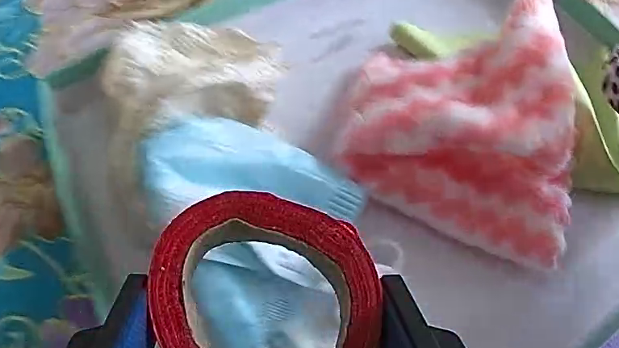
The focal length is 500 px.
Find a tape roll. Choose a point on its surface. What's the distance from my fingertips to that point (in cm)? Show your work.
Where the fingertips would meet: at (259, 289), depth: about 13.1 cm
Tape roll: at (223, 218), depth: about 11.7 cm
Ahead = object depth - fingertip depth = 11.7 - 13.1 = -1.4 cm
Right of the fingertips: about -0.8 cm
Down from the fingertips: about -2.1 cm
Straight-line distance = sqrt(ahead^2 + right^2 + down^2) = sqrt((-1.4)^2 + (-0.8)^2 + (-2.1)^2) = 2.6 cm
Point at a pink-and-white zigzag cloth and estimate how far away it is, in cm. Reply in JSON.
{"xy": [466, 141], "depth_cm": 17.0}
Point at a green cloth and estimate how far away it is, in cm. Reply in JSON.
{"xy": [605, 163], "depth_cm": 18.2}
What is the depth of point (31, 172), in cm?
23.8
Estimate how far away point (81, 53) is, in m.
0.29
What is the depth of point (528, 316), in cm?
17.5
